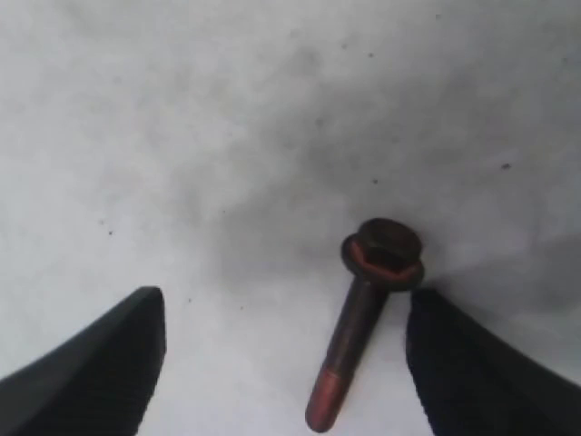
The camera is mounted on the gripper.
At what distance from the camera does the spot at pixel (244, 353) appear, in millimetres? Around 145 millimetres.
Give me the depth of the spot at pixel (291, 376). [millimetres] About 141 millimetres.
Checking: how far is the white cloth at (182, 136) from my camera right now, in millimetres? About 125 millimetres from the camera.
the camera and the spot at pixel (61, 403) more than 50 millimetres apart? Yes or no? yes
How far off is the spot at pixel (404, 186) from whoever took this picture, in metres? Roughly 0.109 metres.
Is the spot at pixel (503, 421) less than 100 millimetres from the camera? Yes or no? yes
